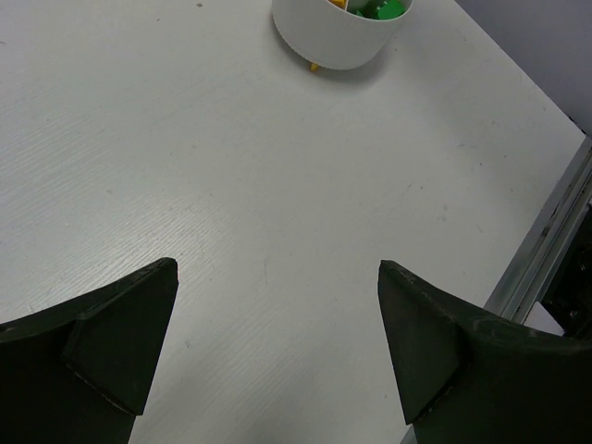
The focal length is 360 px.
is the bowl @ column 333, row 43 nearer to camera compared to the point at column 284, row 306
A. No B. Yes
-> A
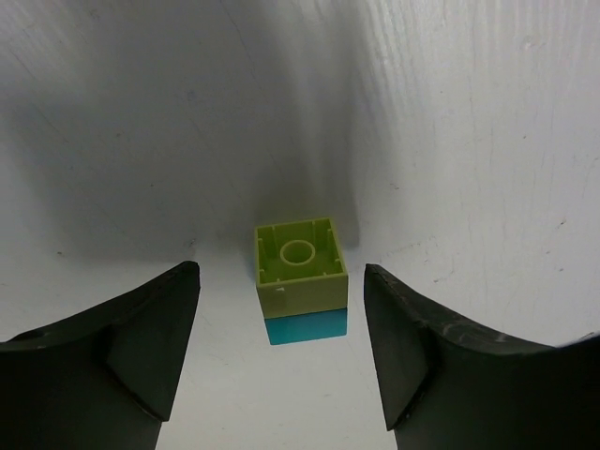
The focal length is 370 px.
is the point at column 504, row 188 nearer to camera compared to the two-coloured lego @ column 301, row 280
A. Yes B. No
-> B
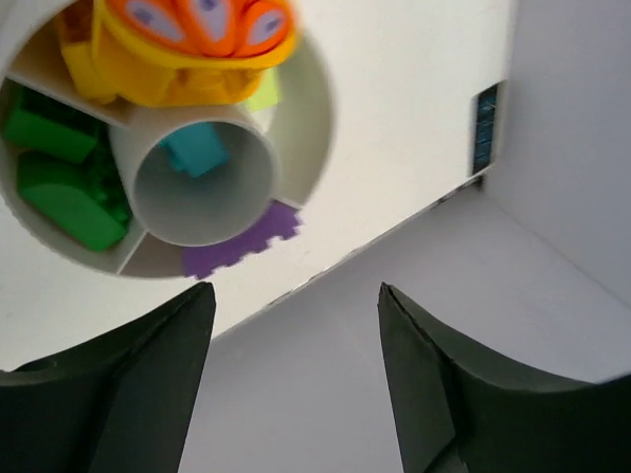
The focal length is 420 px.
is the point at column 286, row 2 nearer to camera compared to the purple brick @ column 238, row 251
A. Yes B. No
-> A
